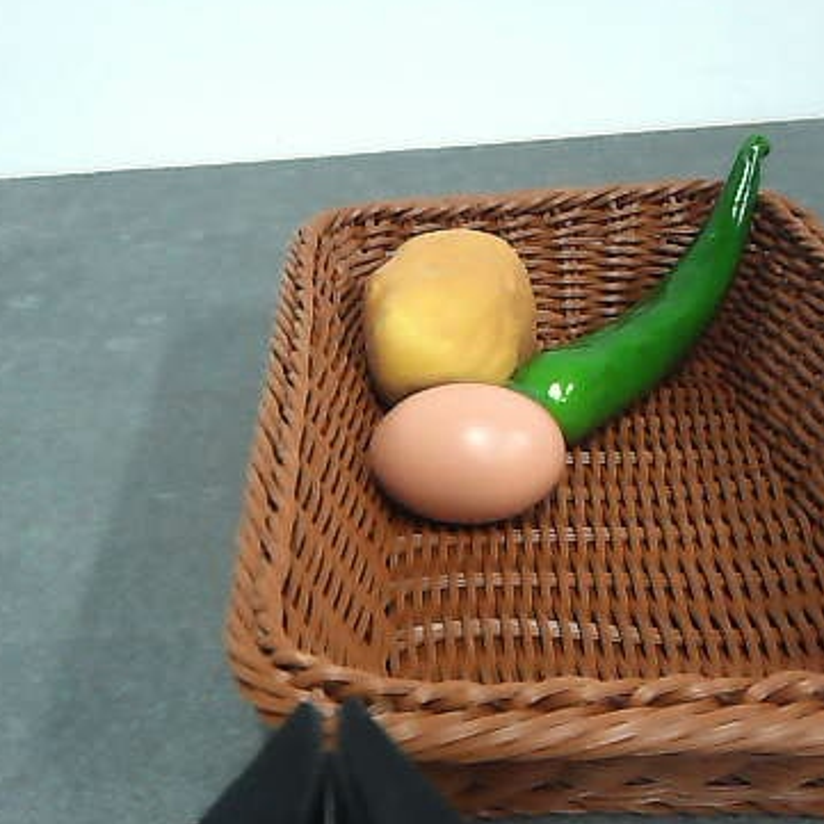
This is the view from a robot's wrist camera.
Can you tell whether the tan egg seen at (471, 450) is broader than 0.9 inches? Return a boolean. True
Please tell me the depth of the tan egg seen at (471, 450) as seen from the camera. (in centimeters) 30.6 centimeters.
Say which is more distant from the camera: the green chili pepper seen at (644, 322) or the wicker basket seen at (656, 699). The green chili pepper.
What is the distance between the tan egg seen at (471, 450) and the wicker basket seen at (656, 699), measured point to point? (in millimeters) 122 millimeters.
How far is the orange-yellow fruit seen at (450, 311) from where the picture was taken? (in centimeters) 34.6 centimeters.
